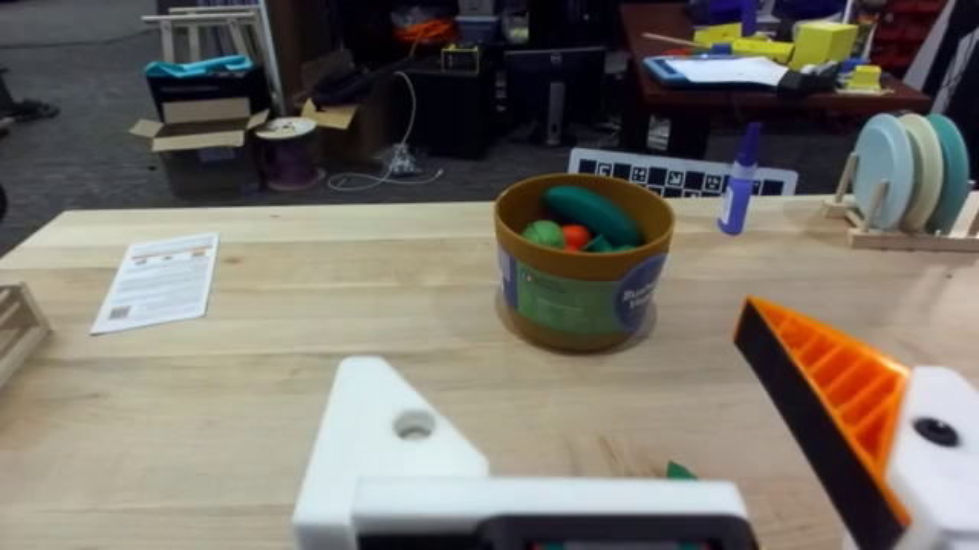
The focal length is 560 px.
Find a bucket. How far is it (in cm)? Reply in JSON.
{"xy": [575, 292], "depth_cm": 40.3}
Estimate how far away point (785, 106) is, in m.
1.476
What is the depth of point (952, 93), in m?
2.552
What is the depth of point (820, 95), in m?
1.483
